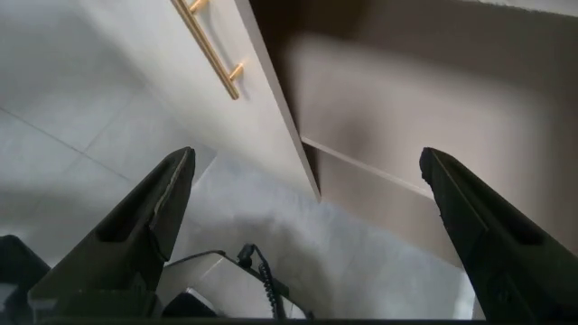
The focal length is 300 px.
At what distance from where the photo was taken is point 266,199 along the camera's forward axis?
887 mm

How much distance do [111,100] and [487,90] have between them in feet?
2.303

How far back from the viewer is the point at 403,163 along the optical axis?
43.1cm

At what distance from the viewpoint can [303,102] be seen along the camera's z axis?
0.513 m

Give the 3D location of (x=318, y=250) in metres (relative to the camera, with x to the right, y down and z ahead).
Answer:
(0.080, 0.234, 0.789)

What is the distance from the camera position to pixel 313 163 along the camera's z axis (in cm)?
75.1

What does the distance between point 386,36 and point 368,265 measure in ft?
1.739

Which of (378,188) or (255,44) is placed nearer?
(255,44)

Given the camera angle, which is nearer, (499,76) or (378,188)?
(499,76)

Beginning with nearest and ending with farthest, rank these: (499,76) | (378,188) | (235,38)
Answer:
(235,38)
(499,76)
(378,188)

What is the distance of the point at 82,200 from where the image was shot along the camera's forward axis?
685mm

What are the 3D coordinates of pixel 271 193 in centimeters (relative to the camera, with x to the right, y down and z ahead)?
(-5.1, 9.3, 89.0)

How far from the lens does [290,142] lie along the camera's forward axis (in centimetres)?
47.0

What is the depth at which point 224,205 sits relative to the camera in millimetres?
911

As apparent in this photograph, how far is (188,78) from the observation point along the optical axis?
1.494 feet

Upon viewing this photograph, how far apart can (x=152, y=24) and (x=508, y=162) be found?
494 millimetres

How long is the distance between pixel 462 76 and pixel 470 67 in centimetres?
2.2

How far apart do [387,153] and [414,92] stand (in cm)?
12.0

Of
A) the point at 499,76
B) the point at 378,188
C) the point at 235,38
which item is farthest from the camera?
the point at 378,188

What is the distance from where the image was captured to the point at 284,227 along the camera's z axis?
83.7 centimetres

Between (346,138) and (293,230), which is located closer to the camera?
(346,138)

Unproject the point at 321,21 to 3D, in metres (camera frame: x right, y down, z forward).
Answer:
(0.064, -0.277, 0.579)

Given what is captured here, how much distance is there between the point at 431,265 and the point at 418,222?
14.8cm
